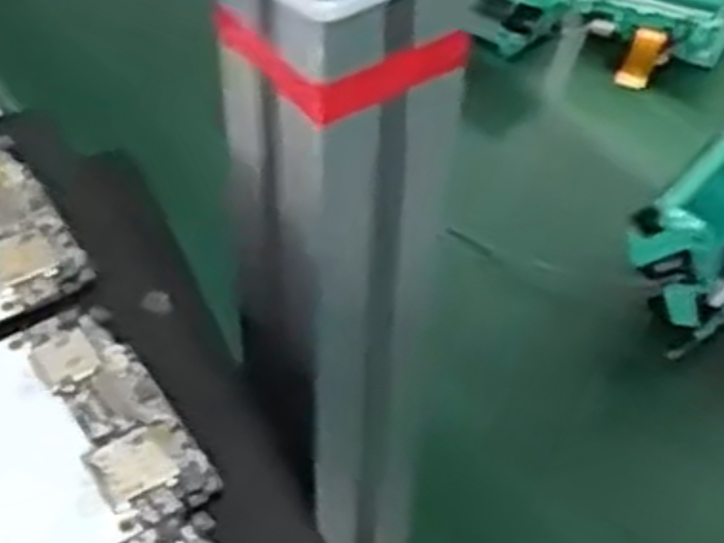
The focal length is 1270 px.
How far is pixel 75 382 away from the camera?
30.6 cm

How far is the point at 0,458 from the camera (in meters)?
0.289

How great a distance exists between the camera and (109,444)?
0.294m

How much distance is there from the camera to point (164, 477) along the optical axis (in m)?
0.289

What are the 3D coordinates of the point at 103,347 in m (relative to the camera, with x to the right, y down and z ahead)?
(-0.064, 0.019, 0.312)

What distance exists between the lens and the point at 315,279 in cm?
31.1

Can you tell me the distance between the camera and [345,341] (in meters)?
0.331

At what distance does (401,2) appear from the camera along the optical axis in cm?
25.9

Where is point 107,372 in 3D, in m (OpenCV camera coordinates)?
(-0.062, 0.025, 0.307)

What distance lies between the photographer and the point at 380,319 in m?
0.333

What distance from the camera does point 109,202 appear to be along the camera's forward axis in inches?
13.80

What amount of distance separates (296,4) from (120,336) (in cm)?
10.6

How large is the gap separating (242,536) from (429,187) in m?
0.093

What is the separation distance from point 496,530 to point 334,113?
0.971ft

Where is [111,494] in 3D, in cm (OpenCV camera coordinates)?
(-5.7, 5.1, 28.5)

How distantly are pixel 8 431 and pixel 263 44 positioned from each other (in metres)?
0.108
